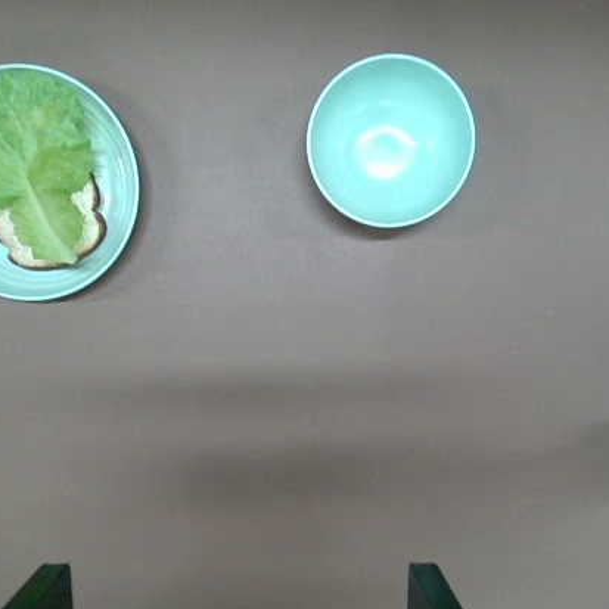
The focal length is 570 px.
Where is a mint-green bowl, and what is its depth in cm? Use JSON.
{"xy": [392, 129], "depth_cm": 50.1}
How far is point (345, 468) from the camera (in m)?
0.554
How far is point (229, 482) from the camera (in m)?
0.558
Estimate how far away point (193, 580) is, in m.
0.573
